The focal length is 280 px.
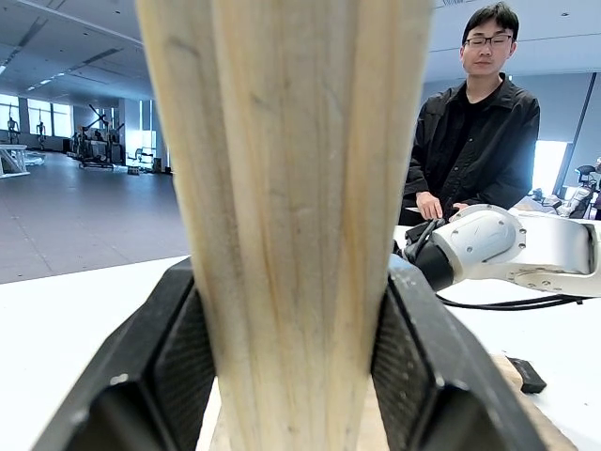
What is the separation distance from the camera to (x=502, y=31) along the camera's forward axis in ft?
3.313

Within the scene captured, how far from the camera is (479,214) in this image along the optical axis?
274mm

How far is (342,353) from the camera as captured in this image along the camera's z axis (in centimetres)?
7.2

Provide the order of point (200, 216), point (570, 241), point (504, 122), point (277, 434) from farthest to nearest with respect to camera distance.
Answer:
point (504, 122)
point (570, 241)
point (277, 434)
point (200, 216)

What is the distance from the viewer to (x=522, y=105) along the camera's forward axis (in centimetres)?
104.5

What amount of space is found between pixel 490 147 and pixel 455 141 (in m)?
0.132

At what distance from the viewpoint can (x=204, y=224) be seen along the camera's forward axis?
6.0 cm

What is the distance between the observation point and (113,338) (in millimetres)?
57

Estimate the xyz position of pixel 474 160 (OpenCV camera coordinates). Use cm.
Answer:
(68.9, -31.6, 112.5)

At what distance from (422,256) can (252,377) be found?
0.245 metres

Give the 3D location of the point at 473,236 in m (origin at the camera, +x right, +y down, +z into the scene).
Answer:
(0.160, -0.004, 0.262)

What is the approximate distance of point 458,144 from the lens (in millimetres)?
1180

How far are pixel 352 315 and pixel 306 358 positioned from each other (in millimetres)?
18

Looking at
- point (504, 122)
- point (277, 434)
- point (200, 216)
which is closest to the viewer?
point (200, 216)

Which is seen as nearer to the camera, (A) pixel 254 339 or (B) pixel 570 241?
(A) pixel 254 339

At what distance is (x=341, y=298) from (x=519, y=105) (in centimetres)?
136.2

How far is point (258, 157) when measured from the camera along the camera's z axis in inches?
2.22

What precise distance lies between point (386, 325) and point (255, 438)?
55mm

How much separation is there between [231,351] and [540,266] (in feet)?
1.011

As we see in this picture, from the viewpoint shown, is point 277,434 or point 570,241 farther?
point 570,241

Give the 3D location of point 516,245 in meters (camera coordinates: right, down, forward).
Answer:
(0.201, 0.005, 0.265)

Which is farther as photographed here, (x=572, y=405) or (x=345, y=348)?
(x=572, y=405)

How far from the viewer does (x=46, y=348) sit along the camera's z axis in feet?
0.895
